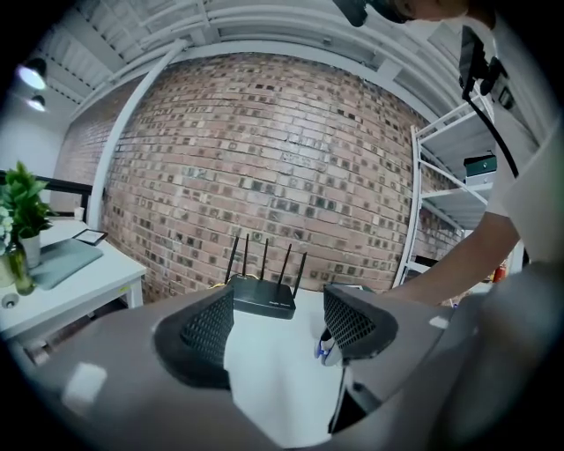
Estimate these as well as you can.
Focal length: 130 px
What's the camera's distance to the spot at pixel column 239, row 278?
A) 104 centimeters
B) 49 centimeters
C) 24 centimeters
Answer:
B
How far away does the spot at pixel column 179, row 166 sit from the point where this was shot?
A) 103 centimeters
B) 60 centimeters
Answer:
B
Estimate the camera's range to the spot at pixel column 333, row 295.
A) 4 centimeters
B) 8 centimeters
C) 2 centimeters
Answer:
B
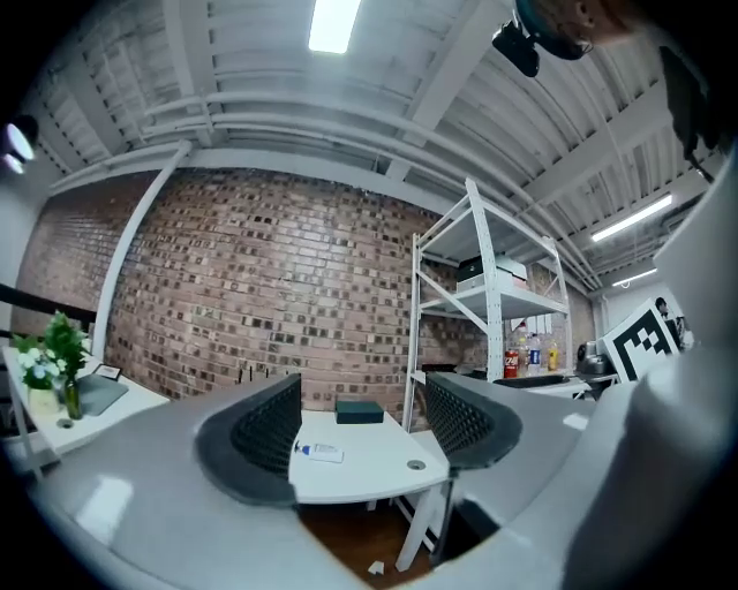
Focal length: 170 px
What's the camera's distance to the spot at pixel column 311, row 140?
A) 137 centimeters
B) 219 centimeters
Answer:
A
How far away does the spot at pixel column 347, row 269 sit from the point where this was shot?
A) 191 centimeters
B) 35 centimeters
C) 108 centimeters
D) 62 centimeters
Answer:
C
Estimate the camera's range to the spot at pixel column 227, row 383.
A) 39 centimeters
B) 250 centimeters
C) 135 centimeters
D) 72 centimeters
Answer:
D
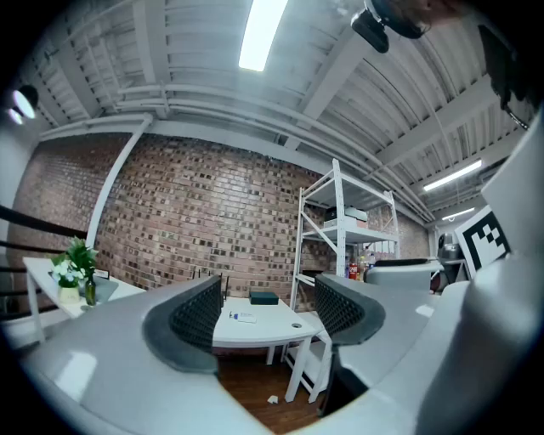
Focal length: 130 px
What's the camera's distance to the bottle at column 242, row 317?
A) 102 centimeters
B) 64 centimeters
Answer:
B
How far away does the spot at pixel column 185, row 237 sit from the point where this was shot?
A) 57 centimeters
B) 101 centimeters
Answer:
B
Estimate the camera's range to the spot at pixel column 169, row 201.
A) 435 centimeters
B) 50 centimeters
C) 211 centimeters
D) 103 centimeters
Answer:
D
